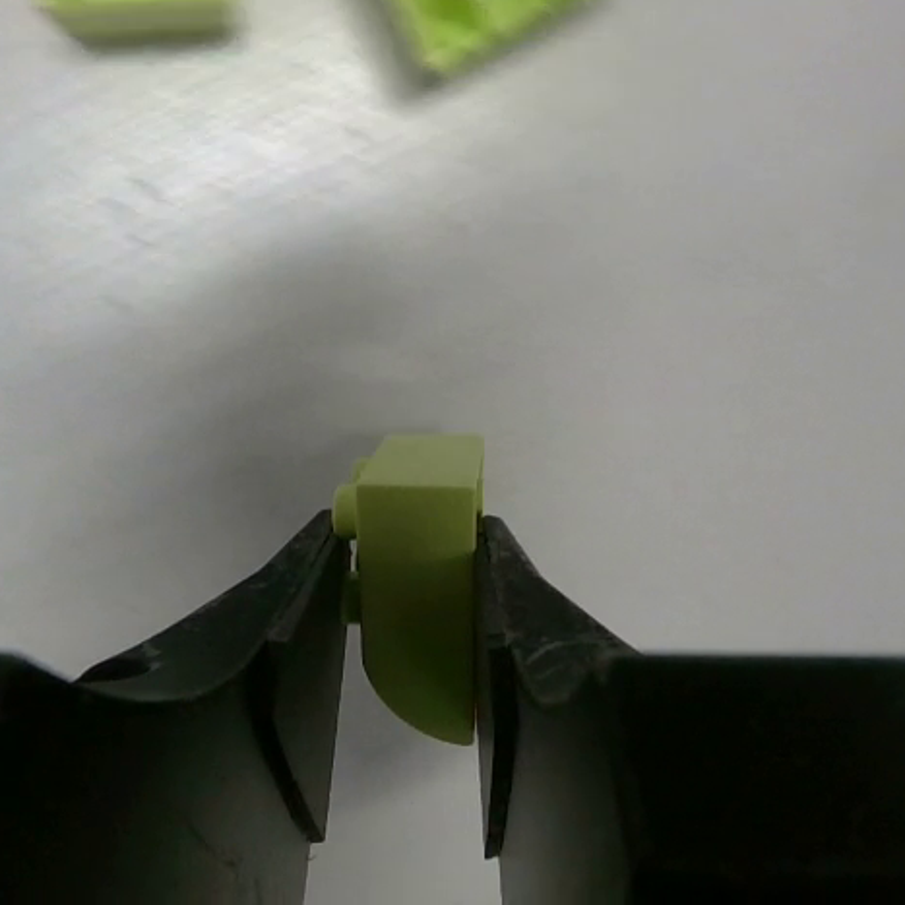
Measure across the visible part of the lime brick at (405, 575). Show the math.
True size: about 5.3 cm
Opposite edges: (401, 717), (410, 435)
Apparent size = sqrt((410 - 401)^2 + (717 - 435)^2) = 282 px
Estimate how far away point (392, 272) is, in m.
0.172
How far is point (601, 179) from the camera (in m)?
0.178
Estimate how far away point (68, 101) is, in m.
0.150
